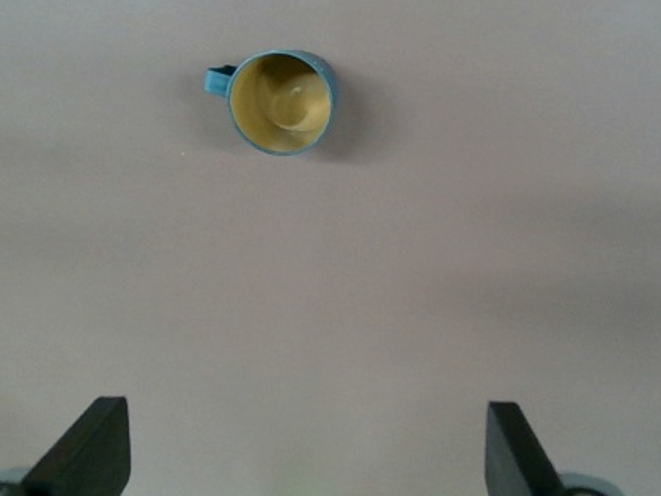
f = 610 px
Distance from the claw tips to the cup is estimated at 425 mm.
